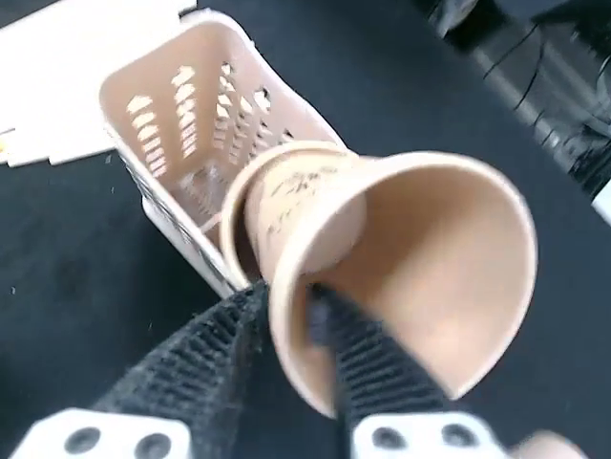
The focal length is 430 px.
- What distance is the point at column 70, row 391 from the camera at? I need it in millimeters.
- 290 millimeters
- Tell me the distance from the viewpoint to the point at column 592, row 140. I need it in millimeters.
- 1105 millimeters
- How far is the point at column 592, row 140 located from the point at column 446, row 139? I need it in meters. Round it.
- 0.96 meters
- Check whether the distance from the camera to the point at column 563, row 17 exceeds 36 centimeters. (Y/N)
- Y
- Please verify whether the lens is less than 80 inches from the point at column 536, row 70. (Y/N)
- Y
